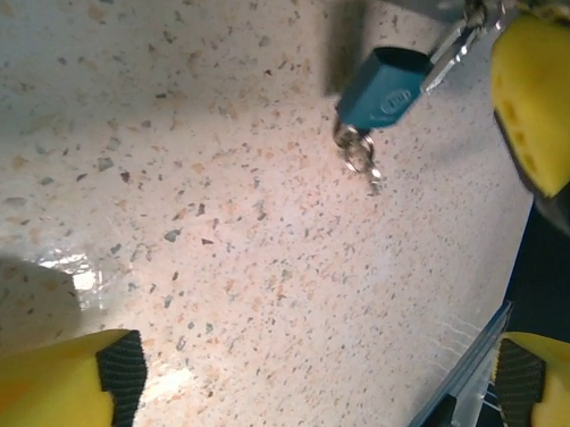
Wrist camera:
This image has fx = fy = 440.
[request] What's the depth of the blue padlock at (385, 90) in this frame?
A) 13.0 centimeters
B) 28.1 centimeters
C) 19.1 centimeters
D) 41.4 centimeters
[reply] A
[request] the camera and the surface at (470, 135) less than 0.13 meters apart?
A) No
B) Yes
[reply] A
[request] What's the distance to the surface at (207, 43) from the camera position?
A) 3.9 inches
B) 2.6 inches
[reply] A
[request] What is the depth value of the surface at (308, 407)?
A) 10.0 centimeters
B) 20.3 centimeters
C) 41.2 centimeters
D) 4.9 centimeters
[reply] B
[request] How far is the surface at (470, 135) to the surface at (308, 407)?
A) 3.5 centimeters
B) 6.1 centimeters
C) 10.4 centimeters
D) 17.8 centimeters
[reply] D
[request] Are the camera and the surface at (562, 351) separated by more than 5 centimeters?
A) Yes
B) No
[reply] A
